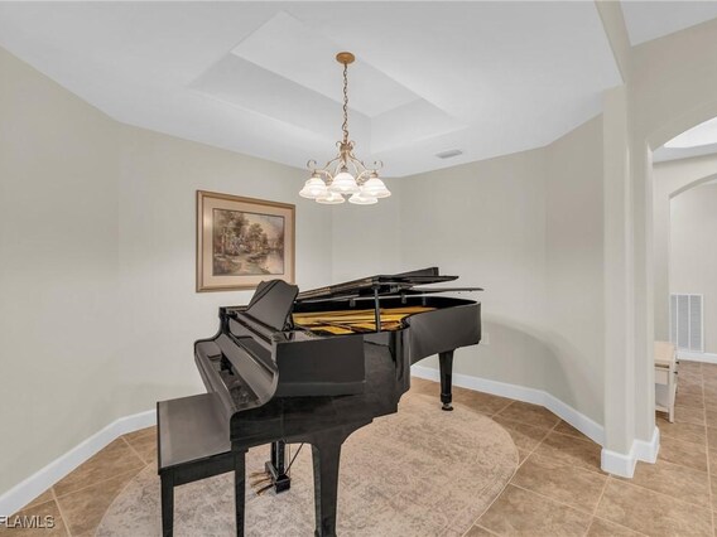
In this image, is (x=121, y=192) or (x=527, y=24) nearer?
(x=527, y=24)

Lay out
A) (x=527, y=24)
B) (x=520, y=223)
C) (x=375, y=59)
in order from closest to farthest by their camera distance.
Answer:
(x=527, y=24)
(x=375, y=59)
(x=520, y=223)

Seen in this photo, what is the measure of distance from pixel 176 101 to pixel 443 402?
335cm

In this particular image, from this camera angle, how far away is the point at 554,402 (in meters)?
3.25

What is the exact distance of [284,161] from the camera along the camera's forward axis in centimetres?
395

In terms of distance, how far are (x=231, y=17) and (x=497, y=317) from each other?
3433 millimetres

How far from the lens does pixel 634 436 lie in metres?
2.42

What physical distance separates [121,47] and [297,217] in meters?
2.39

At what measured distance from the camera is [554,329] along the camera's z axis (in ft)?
10.8

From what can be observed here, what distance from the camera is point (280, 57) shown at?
2.56 m

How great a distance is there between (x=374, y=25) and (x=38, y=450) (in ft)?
10.3

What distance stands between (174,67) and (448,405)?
340 centimetres

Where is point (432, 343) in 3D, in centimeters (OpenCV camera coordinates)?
(55, 55, 260)

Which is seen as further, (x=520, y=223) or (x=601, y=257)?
(x=520, y=223)

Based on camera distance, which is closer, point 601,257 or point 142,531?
point 142,531

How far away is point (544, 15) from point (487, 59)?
1.31ft

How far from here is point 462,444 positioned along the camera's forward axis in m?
2.70

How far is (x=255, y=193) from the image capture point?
3.79 m

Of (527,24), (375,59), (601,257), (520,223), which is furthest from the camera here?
(520,223)

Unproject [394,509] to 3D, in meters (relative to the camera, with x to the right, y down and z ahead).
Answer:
(0.21, 1.37, 2.00)

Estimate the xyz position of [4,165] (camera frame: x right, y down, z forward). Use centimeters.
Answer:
(-195, -57, 204)

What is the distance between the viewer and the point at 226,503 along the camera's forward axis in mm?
2083

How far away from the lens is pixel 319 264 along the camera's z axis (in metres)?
4.49
